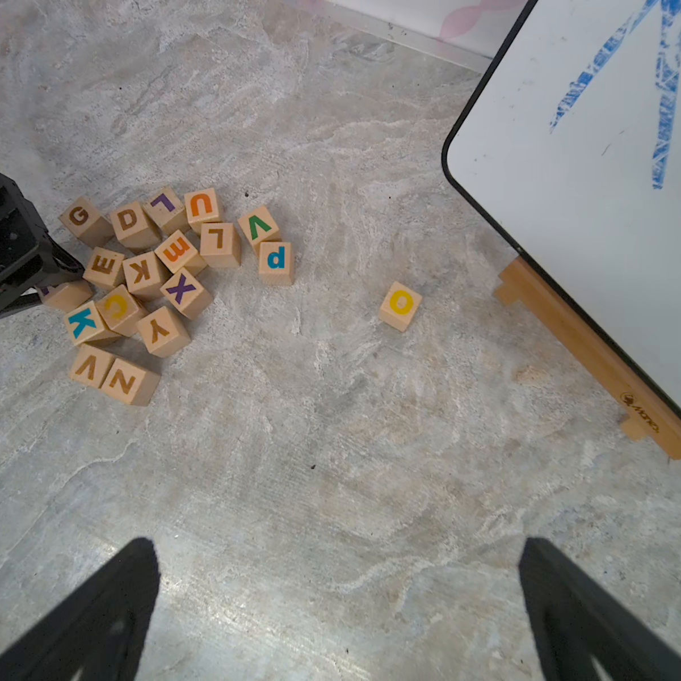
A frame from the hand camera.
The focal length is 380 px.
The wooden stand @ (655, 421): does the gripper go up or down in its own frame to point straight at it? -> Down.
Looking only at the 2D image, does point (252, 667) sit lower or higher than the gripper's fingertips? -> Lower.
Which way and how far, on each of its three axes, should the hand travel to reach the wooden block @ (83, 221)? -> 24.8 centimetres to the left, 2.2 centimetres up, 30.2 centimetres forward.
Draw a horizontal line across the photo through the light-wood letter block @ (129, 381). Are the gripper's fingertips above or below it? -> Below.
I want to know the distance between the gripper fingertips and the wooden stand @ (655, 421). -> Approximately 31.4 centimetres.
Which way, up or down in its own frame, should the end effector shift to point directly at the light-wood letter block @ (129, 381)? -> Down.
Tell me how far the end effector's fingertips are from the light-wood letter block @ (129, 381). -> Approximately 29.9 centimetres.
